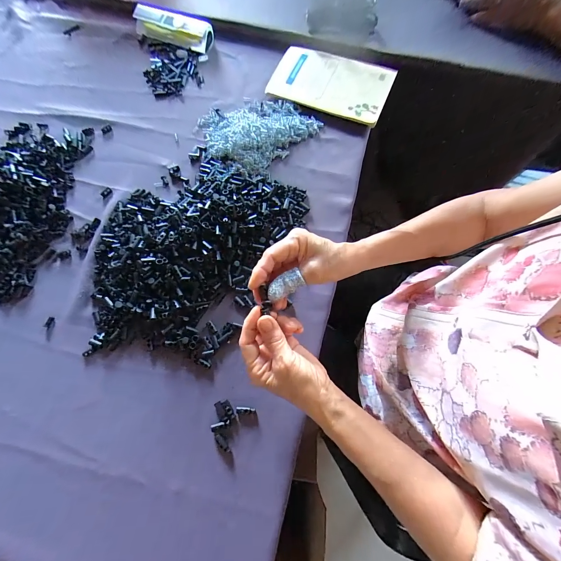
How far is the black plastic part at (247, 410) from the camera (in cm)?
34.0
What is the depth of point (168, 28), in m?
0.491
